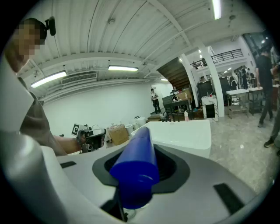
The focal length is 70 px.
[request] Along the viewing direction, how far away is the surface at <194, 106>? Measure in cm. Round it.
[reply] 246
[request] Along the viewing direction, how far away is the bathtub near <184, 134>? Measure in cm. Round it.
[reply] 116
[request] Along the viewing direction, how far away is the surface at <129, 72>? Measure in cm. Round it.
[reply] 292
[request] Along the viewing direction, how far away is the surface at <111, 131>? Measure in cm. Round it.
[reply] 203
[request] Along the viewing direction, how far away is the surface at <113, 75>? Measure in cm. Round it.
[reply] 272
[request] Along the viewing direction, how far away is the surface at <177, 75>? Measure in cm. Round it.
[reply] 317
